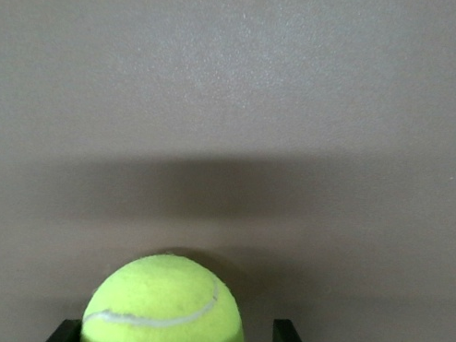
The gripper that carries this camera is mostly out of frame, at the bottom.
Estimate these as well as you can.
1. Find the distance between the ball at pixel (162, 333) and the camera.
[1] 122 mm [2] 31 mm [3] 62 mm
1
